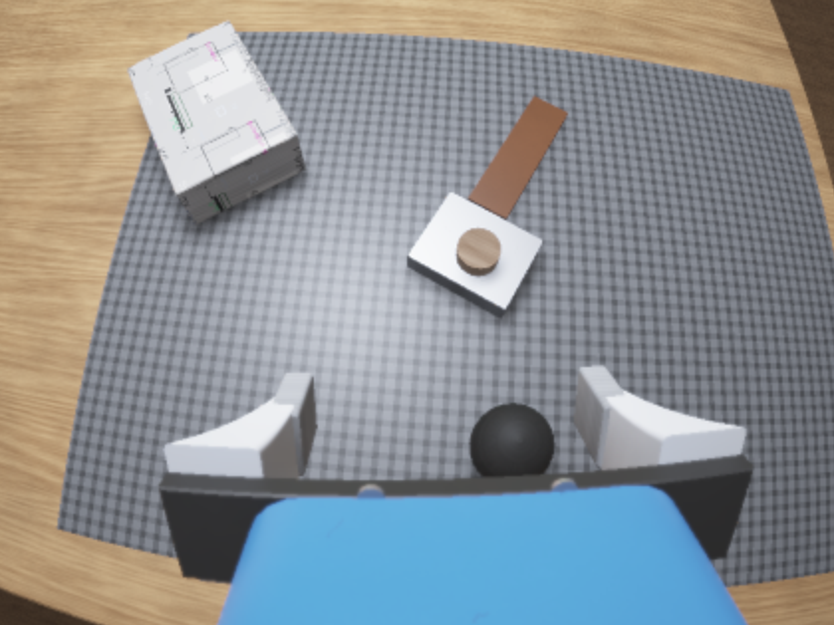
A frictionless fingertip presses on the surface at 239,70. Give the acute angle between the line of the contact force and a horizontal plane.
90 degrees
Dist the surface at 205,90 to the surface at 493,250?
8.1 in
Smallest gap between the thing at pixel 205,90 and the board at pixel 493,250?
3.5 in
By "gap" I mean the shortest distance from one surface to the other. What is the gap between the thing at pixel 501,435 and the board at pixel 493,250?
2.1 in
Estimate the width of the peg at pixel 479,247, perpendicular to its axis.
1.0 in
